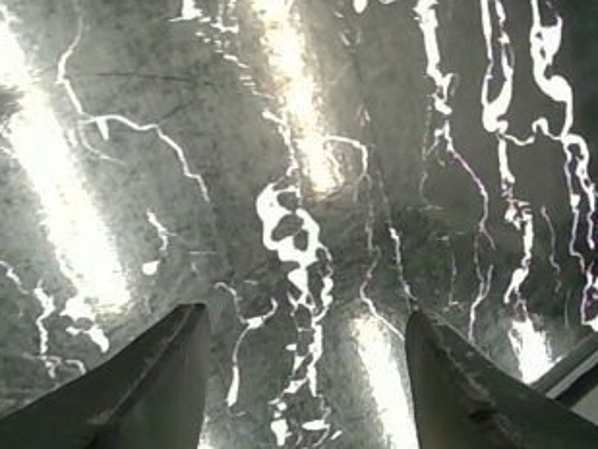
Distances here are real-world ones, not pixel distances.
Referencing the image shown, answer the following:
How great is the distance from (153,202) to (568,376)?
12.60 inches

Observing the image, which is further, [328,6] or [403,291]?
[403,291]

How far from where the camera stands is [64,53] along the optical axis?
252 millimetres

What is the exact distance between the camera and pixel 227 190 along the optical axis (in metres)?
0.301

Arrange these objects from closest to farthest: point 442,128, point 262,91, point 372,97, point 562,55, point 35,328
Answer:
1. point 35,328
2. point 262,91
3. point 372,97
4. point 442,128
5. point 562,55

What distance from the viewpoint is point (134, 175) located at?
27.8 cm

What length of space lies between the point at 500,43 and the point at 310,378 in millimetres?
184

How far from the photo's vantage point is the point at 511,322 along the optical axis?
0.428 metres

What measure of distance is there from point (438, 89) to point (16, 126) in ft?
0.616

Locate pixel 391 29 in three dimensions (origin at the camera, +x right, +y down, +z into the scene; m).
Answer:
(0.040, -0.084, 0.324)

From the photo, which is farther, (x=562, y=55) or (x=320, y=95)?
(x=562, y=55)

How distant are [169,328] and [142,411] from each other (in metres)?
0.030

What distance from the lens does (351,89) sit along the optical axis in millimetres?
321

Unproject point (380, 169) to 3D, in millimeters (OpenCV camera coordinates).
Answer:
(37, -25, 342)

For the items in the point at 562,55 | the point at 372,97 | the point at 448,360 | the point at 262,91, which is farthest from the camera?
the point at 562,55

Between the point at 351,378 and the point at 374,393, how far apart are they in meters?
0.020

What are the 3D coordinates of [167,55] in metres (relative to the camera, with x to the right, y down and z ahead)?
(-0.047, -0.061, 0.272)

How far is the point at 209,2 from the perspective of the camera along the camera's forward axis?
10.84 inches

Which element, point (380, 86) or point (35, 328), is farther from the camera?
point (380, 86)

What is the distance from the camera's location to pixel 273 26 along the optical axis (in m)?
0.292

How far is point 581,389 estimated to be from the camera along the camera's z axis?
1.620 ft

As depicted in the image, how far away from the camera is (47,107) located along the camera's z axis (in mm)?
254

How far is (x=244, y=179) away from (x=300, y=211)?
0.033 m
